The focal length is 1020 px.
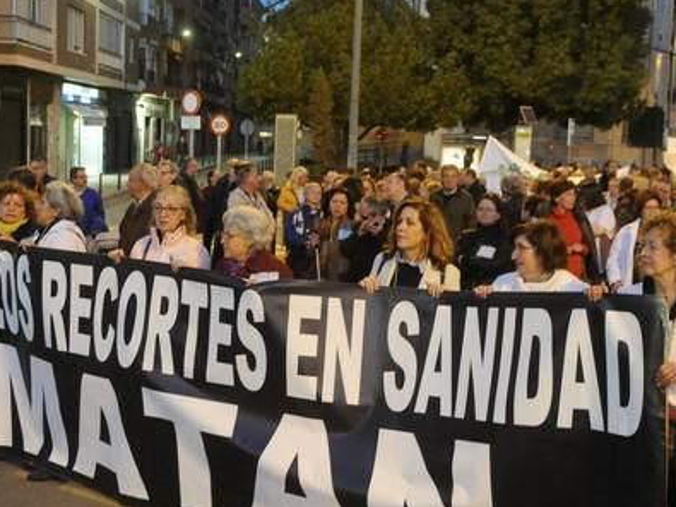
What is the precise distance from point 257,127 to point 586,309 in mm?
34099

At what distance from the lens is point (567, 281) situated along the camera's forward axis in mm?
5072

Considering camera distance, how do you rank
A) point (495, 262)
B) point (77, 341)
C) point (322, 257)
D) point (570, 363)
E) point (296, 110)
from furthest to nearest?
point (296, 110)
point (322, 257)
point (495, 262)
point (77, 341)
point (570, 363)

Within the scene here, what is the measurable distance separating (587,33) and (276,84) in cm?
1111

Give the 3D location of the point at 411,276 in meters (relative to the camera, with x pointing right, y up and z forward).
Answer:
(0.41, -0.13, 5.70)

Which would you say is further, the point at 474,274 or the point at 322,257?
the point at 322,257

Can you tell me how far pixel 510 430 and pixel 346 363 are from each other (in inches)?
33.8

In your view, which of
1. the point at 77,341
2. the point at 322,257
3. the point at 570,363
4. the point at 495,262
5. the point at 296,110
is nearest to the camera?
the point at 570,363

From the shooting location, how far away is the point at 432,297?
15.5 feet

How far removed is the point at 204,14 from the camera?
71942 mm

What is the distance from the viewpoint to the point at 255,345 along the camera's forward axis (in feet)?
16.9

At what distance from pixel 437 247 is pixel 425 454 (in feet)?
4.56

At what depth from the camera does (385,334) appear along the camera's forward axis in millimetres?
4803

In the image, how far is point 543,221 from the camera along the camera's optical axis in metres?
5.27

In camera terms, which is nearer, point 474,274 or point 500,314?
point 500,314

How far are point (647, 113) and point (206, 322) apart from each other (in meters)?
30.7

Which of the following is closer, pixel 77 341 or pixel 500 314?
pixel 500 314

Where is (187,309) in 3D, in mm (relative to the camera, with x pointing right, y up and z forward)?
(-795, -293, 5389)

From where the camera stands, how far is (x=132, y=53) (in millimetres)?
47775

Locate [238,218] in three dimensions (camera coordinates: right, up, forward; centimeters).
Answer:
(-57, 20, 585)

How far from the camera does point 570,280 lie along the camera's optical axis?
508 centimetres

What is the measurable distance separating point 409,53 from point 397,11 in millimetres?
3579

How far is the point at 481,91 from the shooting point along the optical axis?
3439 cm
